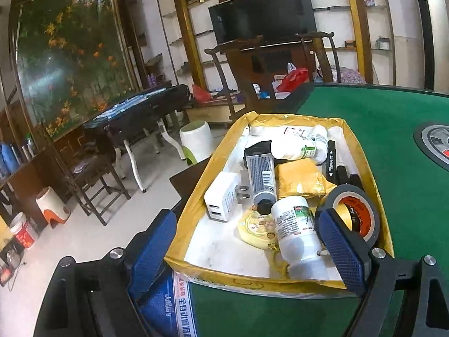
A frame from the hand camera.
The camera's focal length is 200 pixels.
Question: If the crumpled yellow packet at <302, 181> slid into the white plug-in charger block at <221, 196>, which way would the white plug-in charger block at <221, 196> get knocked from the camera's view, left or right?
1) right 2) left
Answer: 2

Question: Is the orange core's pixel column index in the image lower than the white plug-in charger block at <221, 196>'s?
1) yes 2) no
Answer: 2

